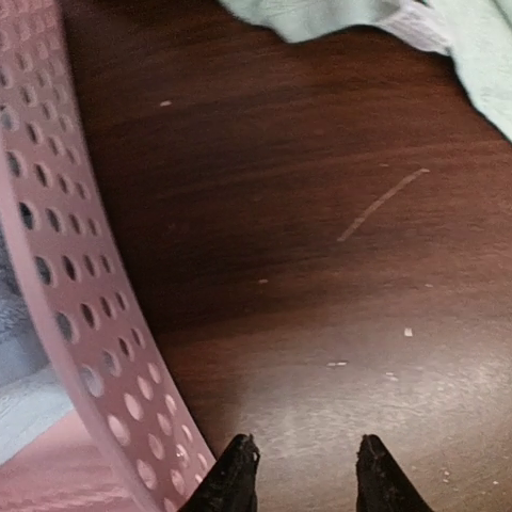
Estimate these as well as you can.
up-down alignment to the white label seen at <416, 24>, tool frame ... 125 mm up
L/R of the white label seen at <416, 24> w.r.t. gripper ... Right
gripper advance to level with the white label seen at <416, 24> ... 77 mm
